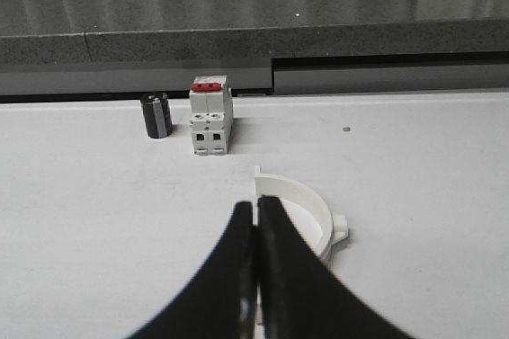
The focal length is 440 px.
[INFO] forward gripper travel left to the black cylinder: 36 centimeters
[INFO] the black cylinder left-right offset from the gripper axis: left: 11 centimeters
